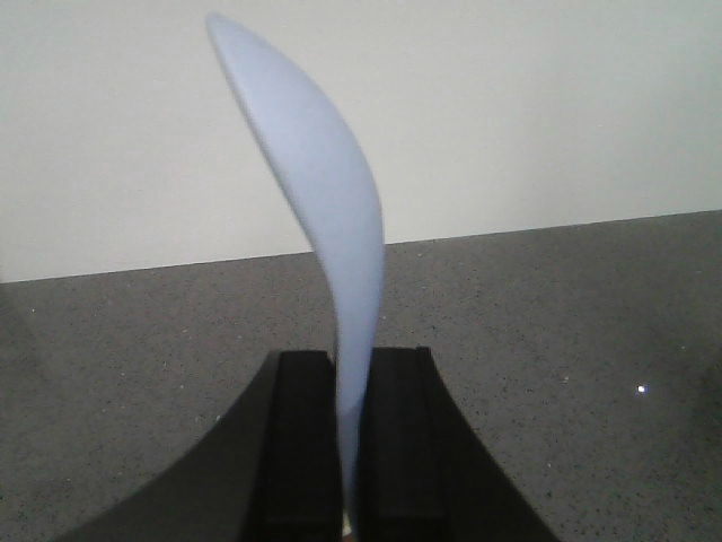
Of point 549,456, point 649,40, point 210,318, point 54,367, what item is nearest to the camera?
point 549,456

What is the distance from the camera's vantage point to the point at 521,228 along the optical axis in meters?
0.717

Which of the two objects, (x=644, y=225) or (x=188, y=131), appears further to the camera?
(x=644, y=225)

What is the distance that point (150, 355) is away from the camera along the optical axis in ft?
1.738

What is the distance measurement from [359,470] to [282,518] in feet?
0.058

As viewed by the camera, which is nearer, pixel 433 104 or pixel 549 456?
pixel 549 456

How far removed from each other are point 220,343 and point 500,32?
0.438 m

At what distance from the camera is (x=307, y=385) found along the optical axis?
0.099 meters

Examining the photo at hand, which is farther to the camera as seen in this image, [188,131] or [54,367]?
[188,131]

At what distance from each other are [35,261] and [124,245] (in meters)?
0.102

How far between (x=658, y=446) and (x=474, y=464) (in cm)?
41.1

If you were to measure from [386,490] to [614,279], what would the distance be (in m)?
0.605

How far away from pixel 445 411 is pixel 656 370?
0.469m

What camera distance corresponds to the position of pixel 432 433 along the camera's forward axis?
0.087 metres

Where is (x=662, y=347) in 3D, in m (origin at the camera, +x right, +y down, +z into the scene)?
(0.285, 0.090, 0.509)

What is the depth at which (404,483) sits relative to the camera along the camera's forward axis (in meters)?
0.076

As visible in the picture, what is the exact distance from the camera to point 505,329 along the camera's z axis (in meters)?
0.541

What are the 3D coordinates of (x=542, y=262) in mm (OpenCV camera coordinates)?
(224, 17, 645)

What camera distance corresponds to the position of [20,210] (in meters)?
0.623

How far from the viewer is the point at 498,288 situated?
0.604m

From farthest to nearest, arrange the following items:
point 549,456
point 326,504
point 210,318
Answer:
point 210,318, point 549,456, point 326,504

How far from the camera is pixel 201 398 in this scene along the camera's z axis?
1.560 ft

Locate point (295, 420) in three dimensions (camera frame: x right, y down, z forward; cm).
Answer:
(-0.9, 2.8, 9.1)
